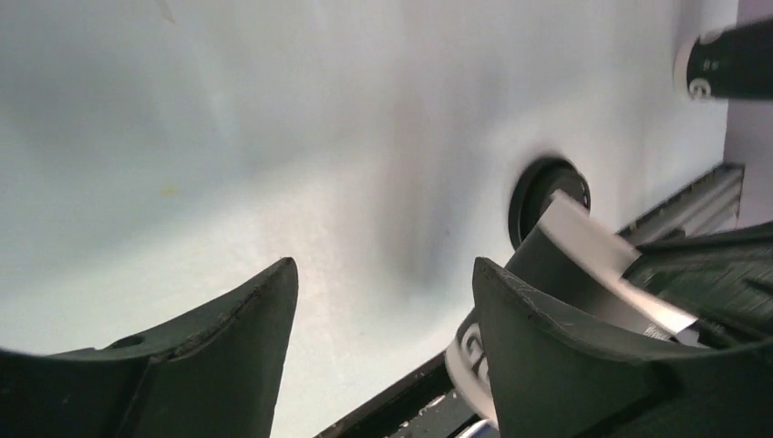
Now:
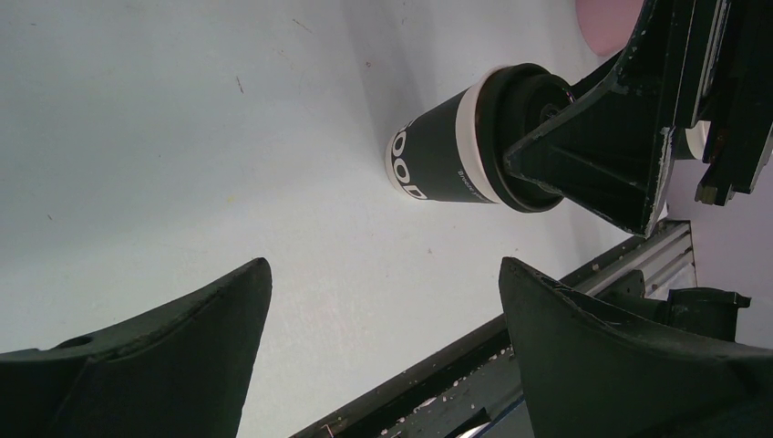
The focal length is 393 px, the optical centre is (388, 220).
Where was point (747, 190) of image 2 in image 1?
moved
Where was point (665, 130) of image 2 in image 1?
moved
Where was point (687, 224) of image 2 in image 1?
[740, 169]
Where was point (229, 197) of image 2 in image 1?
[166, 191]
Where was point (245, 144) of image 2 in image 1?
[184, 110]
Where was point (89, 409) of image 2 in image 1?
on the gripper
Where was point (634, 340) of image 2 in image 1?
on the gripper
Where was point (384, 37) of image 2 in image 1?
out of view
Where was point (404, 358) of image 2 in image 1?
[409, 359]
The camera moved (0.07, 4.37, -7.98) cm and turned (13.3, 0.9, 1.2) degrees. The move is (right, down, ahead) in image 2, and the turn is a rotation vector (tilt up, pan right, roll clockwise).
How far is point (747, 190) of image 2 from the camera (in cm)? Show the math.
Match in image 1: it moved, so can't triangulate
Estimated depth ≈ 14.8 cm
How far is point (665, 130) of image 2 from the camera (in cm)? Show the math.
Match in image 1: it moved, so can't triangulate
Estimated depth ≈ 13.4 cm
